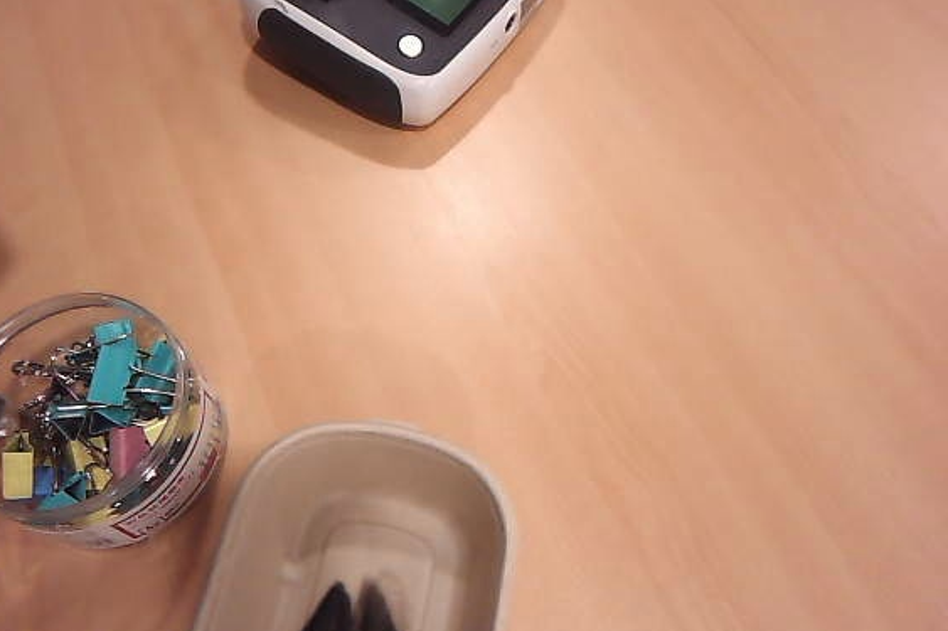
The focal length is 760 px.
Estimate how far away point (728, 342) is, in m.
0.386
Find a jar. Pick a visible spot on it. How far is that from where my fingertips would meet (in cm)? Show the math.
Where the fingertips would meet: at (347, 601), depth: about 9.6 cm
Jar: at (91, 418), depth: about 34.0 cm
Forward = object depth - fingertip depth = 34.0 - 9.6 = 24.4 cm
Right of the fingertips: about -13.6 cm
Down from the fingertips: about 1.3 cm
Total distance = sqrt(forward^2 + right^2 + down^2) = sqrt(24.4^2 + (-13.6)^2 + 1.3^2) = 28.0 cm
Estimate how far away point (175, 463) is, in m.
0.319
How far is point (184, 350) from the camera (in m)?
0.334
